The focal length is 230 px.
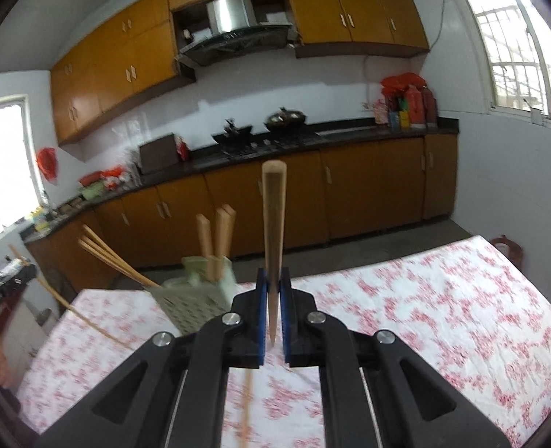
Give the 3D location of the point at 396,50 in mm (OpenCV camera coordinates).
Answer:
(1039, -1472, 1268)

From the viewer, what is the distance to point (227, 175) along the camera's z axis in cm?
141.2

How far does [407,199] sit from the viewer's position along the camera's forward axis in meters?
1.470

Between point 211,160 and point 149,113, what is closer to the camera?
point 211,160

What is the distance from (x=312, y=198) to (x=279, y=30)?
1.225 m

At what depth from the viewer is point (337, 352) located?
61 millimetres

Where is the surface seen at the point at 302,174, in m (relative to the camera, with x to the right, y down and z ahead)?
(0.174, -0.319, 1.411)

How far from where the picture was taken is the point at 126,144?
1.830 m

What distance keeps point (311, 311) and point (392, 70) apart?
7.593 ft

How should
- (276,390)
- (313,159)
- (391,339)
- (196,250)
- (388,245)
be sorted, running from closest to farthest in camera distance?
(391,339)
(276,390)
(313,159)
(388,245)
(196,250)

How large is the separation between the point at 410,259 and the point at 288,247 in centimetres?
123.7

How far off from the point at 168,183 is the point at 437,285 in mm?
1571

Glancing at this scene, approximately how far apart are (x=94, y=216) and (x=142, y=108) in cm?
112.6

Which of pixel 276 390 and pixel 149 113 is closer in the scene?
pixel 276 390

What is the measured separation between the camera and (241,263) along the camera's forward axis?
1.702 m

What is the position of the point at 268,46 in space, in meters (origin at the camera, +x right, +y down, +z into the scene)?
(-0.053, -1.459, 1.426)

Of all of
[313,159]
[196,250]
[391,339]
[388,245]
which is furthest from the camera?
[196,250]

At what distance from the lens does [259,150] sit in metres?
1.431

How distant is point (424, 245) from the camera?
1.394m

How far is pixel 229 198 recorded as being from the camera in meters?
1.481

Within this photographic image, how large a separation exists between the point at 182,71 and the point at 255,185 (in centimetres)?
109.5

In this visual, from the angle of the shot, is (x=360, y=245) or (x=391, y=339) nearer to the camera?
(x=391, y=339)

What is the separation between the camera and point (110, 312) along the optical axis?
0.434 m
